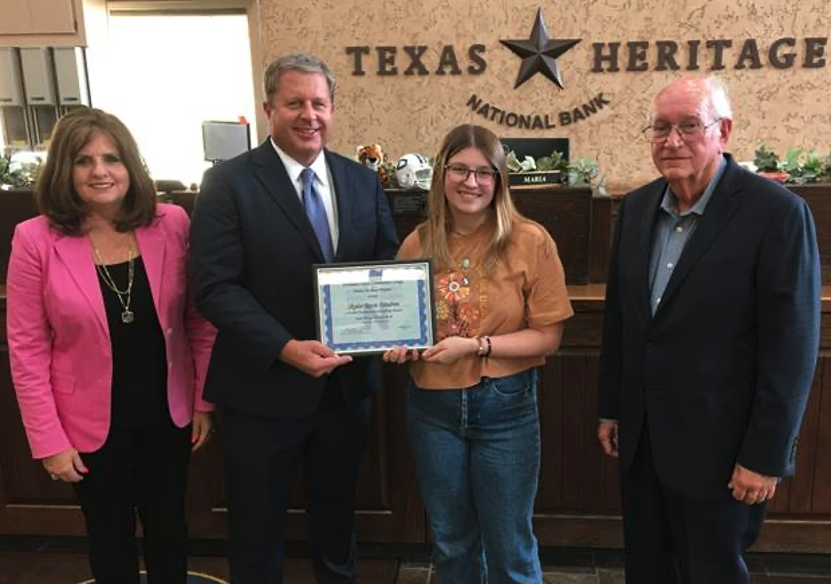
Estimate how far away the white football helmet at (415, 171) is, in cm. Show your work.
Endpoints: (394, 171), (432, 171)
Physical size ≈ 11.2 cm
Apparent size = 432 - 394 = 38 px
Focal length ≈ 710 px
Depth = focal length * physical size / apparent size = 710 * 11.2 / 38 = 209.3 cm
